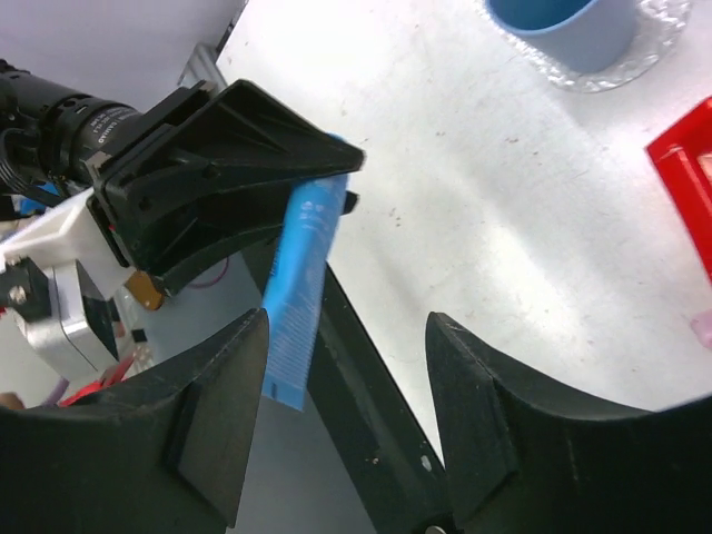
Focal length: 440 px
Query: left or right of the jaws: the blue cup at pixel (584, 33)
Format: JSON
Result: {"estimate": "right"}
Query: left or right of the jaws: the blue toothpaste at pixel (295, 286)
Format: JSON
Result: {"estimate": "left"}
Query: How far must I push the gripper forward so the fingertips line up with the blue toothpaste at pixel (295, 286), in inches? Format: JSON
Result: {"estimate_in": 1.7}
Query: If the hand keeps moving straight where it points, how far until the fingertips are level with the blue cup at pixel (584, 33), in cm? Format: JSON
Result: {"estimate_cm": 21.6}
